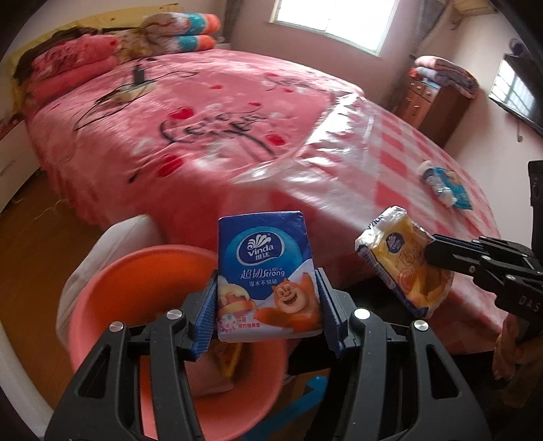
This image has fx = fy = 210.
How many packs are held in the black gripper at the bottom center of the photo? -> One pack is held in that gripper.
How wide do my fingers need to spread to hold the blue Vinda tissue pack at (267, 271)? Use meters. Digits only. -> 0.051
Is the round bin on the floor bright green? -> No, the round bin is orange-pink.
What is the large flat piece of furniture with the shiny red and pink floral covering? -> It is a bed with a shiny plastic-like cover over it.
